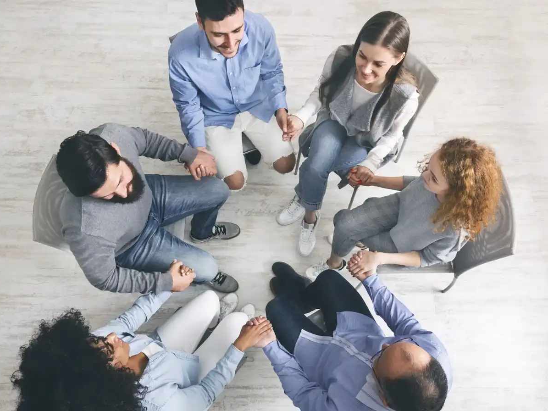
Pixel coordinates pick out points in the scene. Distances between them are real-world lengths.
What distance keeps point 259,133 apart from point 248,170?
0.40m

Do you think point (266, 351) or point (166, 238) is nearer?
point (266, 351)

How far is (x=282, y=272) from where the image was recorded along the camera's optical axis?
2168mm

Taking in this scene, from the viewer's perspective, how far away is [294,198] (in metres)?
2.38

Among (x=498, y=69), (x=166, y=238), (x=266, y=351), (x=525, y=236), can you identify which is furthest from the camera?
(x=498, y=69)

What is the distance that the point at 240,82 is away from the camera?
6.47 ft

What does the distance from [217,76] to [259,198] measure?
2.61 feet

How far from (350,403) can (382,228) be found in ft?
2.69

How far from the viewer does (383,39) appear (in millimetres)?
1571

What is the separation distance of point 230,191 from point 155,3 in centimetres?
176

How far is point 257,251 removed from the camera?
231 cm

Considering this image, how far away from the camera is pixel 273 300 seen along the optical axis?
5.96ft

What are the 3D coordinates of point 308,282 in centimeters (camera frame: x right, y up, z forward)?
(19, -42, 216)

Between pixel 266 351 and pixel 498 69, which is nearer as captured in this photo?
pixel 266 351

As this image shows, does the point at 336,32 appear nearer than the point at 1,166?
No

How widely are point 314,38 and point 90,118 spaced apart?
5.46 ft

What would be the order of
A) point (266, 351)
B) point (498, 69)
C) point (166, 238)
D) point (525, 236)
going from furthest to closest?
1. point (498, 69)
2. point (525, 236)
3. point (166, 238)
4. point (266, 351)

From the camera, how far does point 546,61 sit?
2.87 metres

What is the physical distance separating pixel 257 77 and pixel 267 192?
0.72m

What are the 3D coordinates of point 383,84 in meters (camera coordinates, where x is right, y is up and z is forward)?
(0.50, 0.55, 1.80)

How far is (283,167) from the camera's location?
2211mm

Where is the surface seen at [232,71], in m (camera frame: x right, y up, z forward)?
(-0.20, 0.65, 1.91)

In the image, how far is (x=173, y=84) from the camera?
6.26 feet
